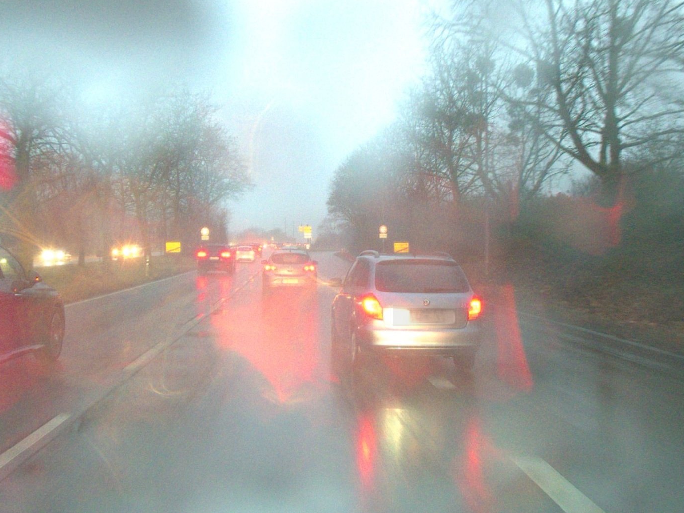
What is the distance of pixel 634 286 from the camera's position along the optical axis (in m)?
19.3

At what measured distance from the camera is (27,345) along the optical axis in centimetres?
931

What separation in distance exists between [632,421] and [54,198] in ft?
147

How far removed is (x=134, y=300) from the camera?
4936 centimetres

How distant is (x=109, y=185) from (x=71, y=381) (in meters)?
33.0

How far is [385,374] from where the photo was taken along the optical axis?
9285 mm

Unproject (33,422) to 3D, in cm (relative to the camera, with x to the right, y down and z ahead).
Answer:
(-264, 135, 678)

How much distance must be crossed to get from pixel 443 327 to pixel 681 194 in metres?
12.1

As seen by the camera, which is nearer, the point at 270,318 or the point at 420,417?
the point at 420,417

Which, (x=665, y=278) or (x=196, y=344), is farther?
(x=196, y=344)

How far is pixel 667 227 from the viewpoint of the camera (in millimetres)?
19673

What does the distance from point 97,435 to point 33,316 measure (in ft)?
11.7

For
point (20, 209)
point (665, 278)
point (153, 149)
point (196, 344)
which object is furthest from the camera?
point (196, 344)

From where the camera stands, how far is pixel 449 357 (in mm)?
9346

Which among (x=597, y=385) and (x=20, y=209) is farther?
(x=20, y=209)

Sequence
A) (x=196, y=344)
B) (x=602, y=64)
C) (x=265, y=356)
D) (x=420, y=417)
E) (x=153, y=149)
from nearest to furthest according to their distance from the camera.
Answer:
1. (x=420, y=417)
2. (x=602, y=64)
3. (x=265, y=356)
4. (x=153, y=149)
5. (x=196, y=344)

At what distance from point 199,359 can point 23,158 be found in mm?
23427

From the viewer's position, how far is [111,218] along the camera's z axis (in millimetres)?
40907

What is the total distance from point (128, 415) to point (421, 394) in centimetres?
361

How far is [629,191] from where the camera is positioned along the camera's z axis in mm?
23176

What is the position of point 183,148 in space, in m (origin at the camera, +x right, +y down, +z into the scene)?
(-9.93, -6.43, 49.70)

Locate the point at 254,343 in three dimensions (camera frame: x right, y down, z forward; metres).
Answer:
(-2.73, 2.57, 24.84)

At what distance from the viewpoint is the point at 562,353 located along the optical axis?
30.6 feet
